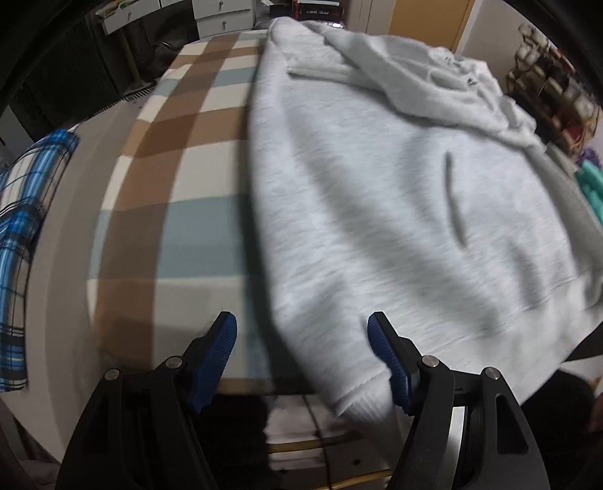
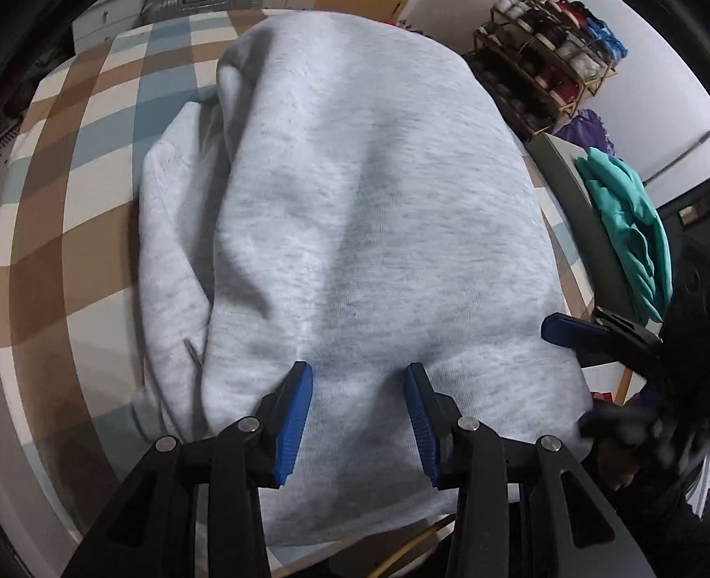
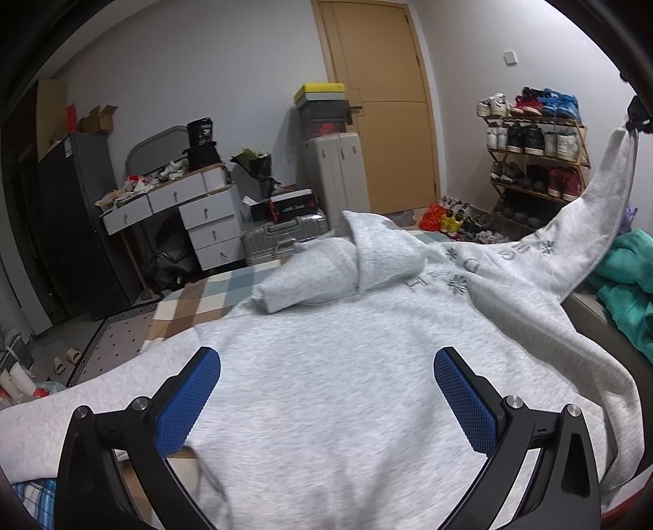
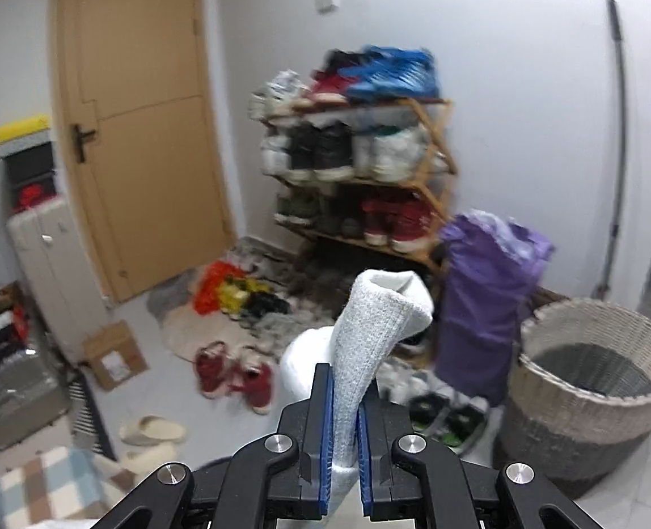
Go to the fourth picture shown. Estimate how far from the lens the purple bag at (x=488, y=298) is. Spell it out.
eighty-five centimetres
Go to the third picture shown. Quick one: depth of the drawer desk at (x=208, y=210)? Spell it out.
one hundred forty centimetres
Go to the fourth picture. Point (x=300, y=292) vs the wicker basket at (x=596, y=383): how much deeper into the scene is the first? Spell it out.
eighty-three centimetres
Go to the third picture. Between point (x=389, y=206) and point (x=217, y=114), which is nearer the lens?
point (x=217, y=114)
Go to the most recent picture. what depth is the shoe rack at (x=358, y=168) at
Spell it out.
one hundred four centimetres
